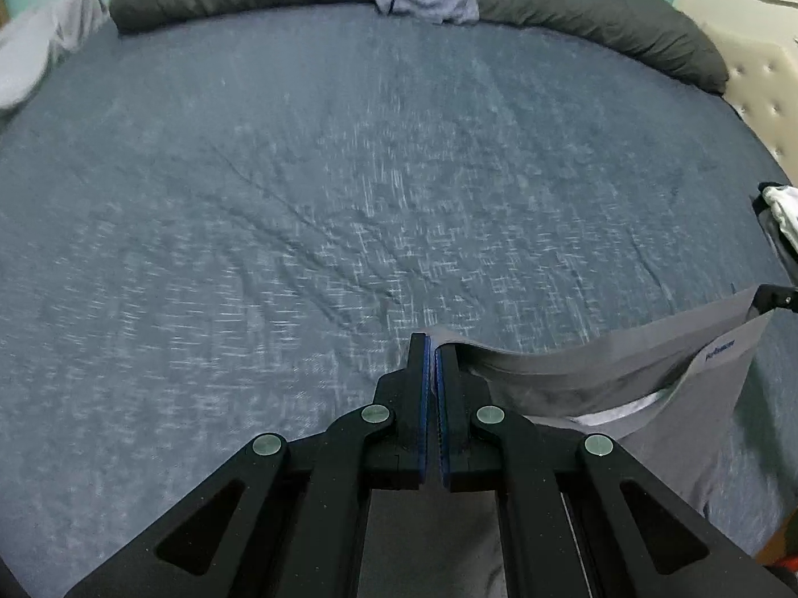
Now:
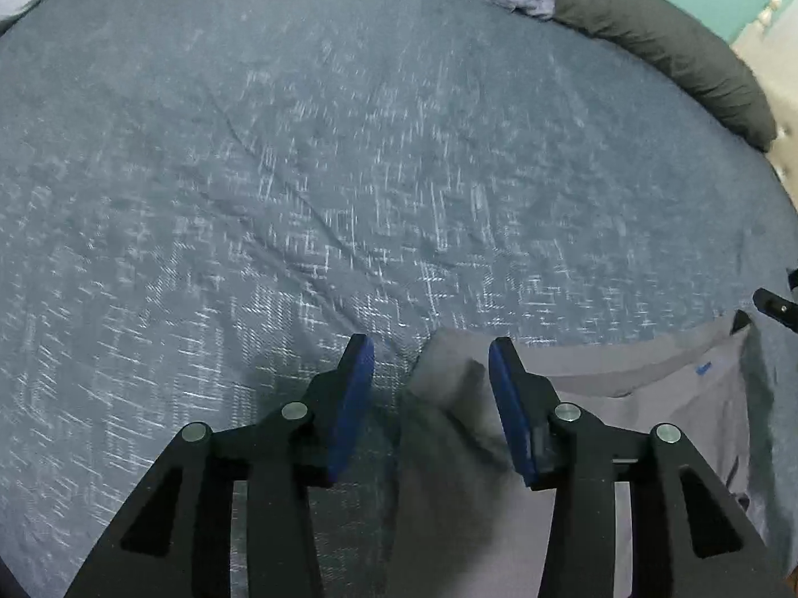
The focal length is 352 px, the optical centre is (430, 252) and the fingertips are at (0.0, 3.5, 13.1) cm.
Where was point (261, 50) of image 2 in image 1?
[242, 106]
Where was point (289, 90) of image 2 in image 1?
[264, 134]
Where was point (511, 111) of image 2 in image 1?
[427, 114]
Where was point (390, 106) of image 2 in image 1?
[333, 131]
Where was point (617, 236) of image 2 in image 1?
[518, 188]
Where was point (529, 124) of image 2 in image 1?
[442, 121]
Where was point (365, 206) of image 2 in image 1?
[319, 197]
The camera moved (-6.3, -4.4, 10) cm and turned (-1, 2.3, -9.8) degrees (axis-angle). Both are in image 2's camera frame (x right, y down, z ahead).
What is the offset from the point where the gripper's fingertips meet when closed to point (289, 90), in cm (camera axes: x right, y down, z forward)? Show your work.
In image 1: (264, 134)
Lens distortion: too large to triangulate
Depth ≈ 21.6 cm
Right of the camera ≈ -10.0 cm
Down from the camera ≈ -11.5 cm
Offset = (right, down, depth) - fingertips = (-10.0, -11.5, 21.6) - (0.0, 3.5, 13.1) = (-10.0, -15.0, 8.5) cm
Is that point where the fingertips would close? no
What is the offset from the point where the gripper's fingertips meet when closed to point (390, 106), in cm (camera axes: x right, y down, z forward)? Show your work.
In image 1: (333, 131)
Lens distortion: too large to triangulate
Depth ≈ 23.9 cm
Right of the camera ≈ -2.9 cm
Down from the camera ≈ -10.6 cm
Offset = (right, down, depth) - fingertips = (-2.9, -10.6, 23.9) - (0.0, 3.5, 13.1) = (-2.9, -14.1, 10.8) cm
Is that point where the fingertips would close? no
